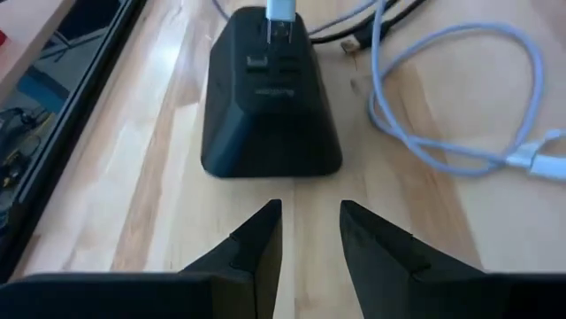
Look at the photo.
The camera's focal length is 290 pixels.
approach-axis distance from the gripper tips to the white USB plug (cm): 7.8
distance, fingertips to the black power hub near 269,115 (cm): 5.8
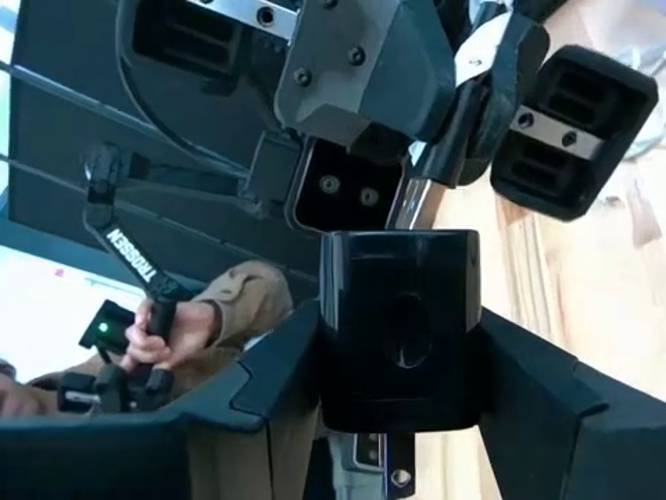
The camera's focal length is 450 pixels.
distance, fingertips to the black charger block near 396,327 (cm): 2.2
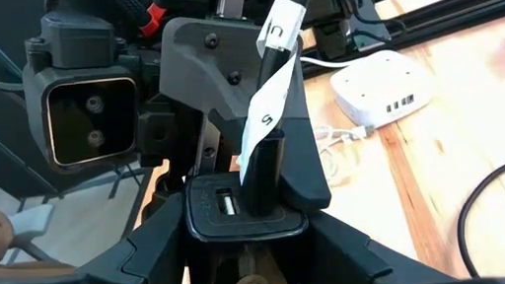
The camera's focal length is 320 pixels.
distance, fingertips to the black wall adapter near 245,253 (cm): 2.8
